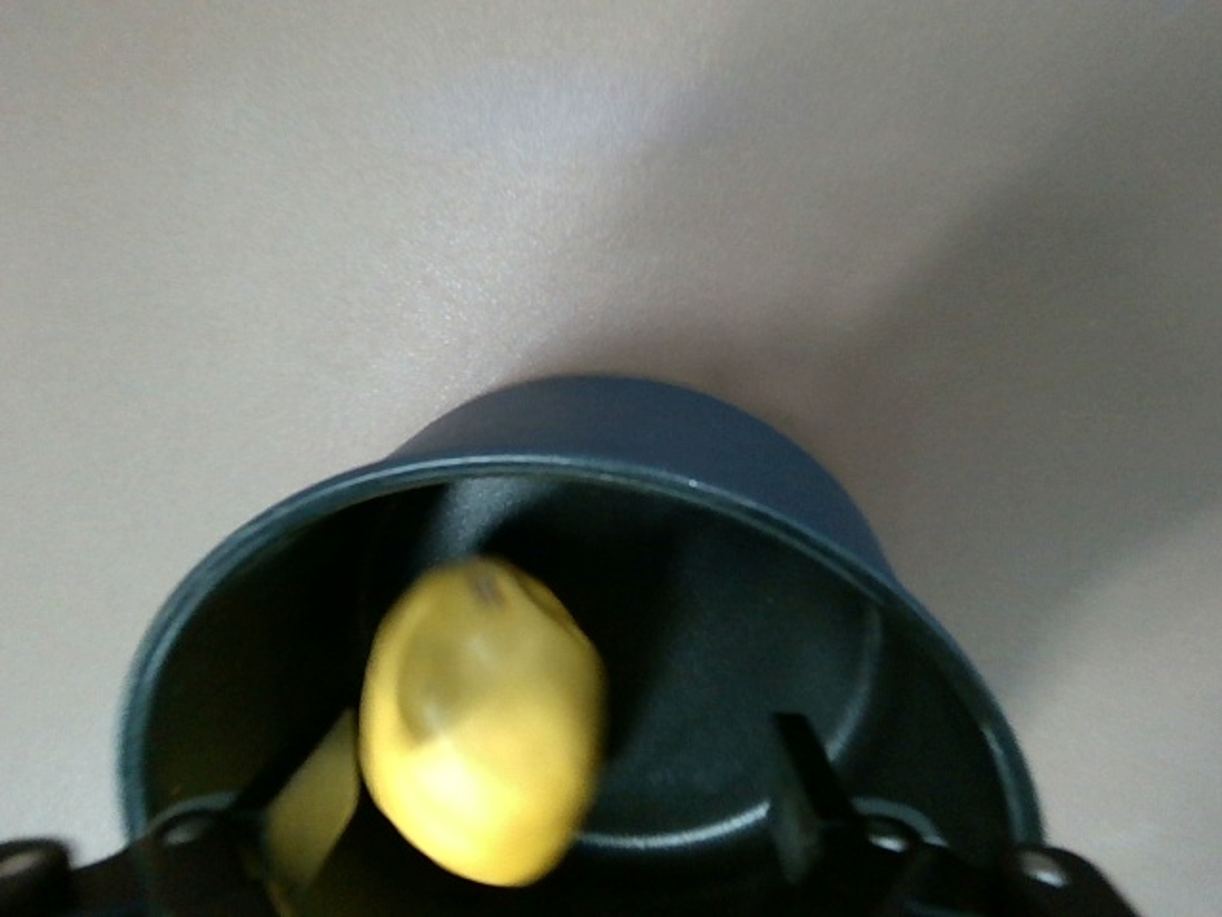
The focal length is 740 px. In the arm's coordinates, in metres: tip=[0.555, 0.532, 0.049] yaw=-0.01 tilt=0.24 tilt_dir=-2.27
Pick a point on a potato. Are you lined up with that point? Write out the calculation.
Potato: at (482, 736)
Going straight down, the gripper lands at: (567, 730)
Offset right in the image ~ -0.015 m
Offset up in the image ~ 0.007 m
Image right, in the arm's axes = (cos(yaw), sin(yaw)) = (cos(-0.01), sin(-0.01)) = (1.000, -0.010)
Image up, in the arm's axes = (-sin(yaw), cos(yaw)) = (0.010, 1.000)
Move = offset right * image right + offset up * image up = -0.015 * (1.000, -0.010) + 0.007 * (0.010, 1.000) = (-0.015, 0.007) m
Target = tip + move = (0.555, 0.532) + (-0.015, 0.007) = (0.540, 0.539) m
Distance to move = sqrt((-0.015)**2 + 0.007**2) = 0.017 m
Lined up (within 0.02 m)? 0.017 < 0.02, so yes
